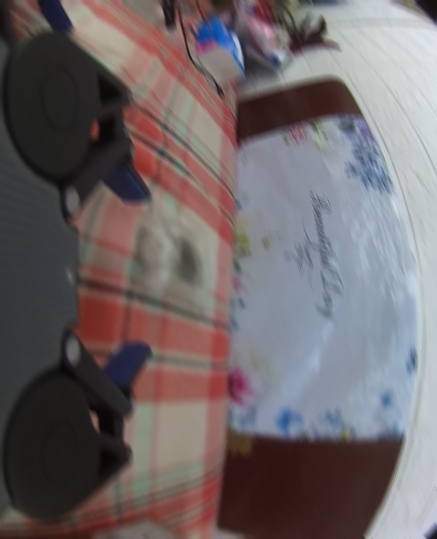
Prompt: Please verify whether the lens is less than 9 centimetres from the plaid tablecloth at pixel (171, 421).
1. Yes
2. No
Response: 2

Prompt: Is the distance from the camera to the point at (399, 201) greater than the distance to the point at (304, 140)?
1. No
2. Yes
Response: 1

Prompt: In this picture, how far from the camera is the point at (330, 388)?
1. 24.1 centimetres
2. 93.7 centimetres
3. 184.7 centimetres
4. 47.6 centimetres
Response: 1

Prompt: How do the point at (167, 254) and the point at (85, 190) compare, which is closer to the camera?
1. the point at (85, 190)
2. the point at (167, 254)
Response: 1

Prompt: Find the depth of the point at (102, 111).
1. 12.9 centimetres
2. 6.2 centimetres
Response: 2

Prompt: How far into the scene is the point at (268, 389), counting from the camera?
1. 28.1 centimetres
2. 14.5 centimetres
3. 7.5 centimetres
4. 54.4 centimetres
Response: 1

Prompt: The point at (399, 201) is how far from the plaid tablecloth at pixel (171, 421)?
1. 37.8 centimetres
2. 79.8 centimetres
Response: 1

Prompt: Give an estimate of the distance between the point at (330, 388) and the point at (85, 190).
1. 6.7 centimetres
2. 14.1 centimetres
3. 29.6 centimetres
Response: 3

